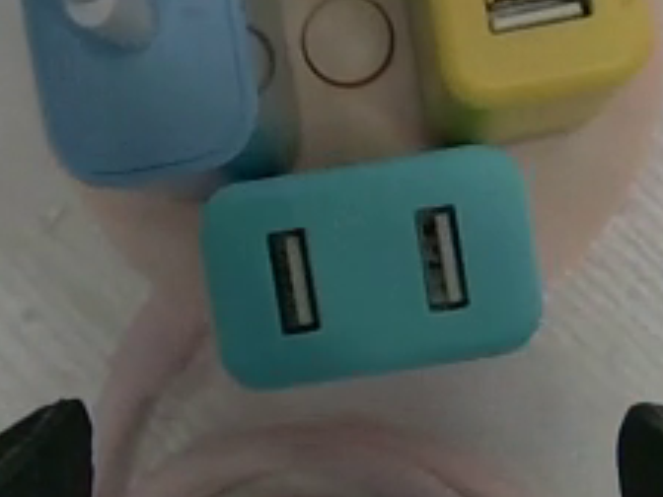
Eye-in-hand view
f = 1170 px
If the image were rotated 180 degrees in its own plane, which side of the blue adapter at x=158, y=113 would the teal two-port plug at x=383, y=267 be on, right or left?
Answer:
left
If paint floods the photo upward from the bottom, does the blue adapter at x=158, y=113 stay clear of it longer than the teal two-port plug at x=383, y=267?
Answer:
yes
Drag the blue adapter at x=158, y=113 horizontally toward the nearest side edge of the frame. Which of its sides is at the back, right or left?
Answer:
right
